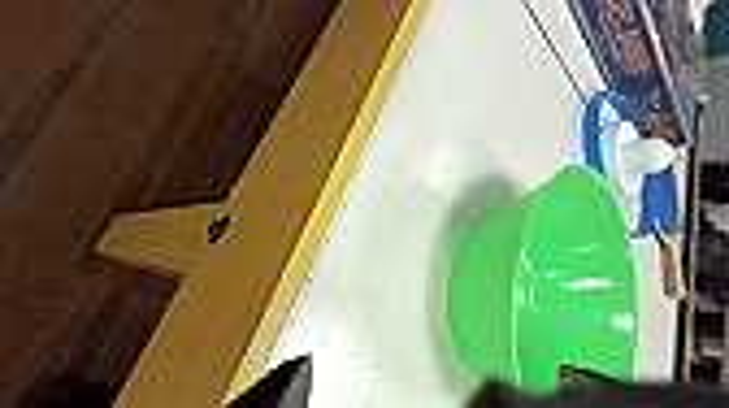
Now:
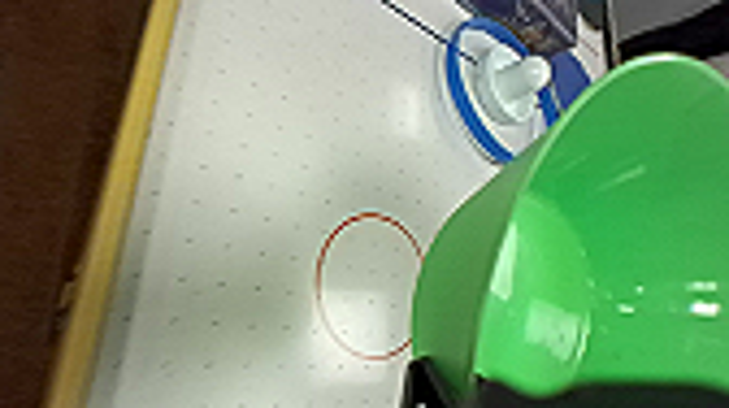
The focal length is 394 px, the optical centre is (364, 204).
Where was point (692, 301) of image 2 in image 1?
out of view
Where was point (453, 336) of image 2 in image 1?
on the gripper
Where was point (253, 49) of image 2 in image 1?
[461, 47]
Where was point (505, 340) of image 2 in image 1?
out of view
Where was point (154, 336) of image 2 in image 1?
[342, 267]
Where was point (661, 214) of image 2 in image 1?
out of view
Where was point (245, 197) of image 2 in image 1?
[429, 172]
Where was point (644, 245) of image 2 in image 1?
out of view
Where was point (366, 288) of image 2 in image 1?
hidden
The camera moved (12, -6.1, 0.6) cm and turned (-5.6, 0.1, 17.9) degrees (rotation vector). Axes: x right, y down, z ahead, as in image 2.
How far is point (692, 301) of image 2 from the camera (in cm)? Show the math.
Same point in image 1: out of view, so can't triangulate
Estimated depth ~ 17.6 cm
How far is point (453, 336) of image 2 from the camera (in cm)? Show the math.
Same point in image 1: it moves with the camera, so can't triangulate
Estimated depth ~ 10.1 cm
